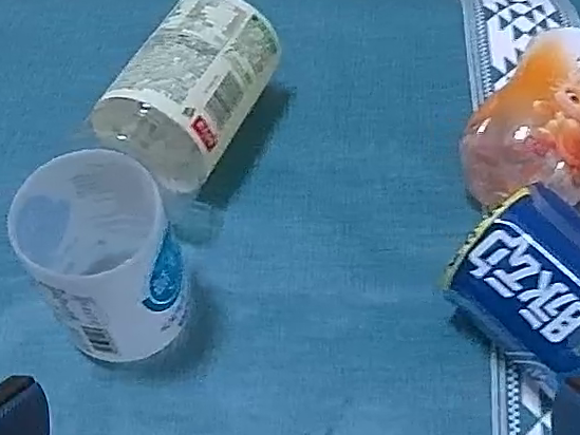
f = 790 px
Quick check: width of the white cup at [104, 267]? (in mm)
I'd put it at 52 mm.
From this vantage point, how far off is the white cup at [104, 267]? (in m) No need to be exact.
It's about 0.29 m away.
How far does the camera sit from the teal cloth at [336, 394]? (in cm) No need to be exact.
About 32 cm from the camera.
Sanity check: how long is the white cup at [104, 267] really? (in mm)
Around 90 mm long.
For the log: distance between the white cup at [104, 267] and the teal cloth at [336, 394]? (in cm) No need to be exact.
About 11 cm.
